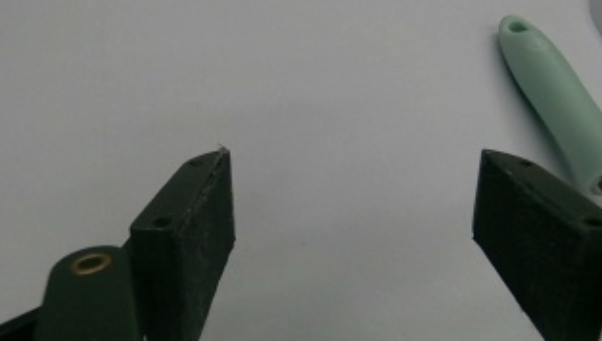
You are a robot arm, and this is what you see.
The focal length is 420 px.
> Find the distance between point (211, 121) and the camera. I need it in inches.
7.5 in.
> How far from the camera would you say point (547, 303) is? I need it in inches.
3.0 in or so.
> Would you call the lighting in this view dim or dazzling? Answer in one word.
Dim
> Is point (472, 20) nearer the camera than the mint-green handle near (558, 104) is?
no
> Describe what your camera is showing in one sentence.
Two dark gripper fingers are held open over a plain pale surface, with a mint-green handle lying at the upper right.
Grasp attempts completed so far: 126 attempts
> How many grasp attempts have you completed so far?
126 attempts
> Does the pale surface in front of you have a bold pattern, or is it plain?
It is plain
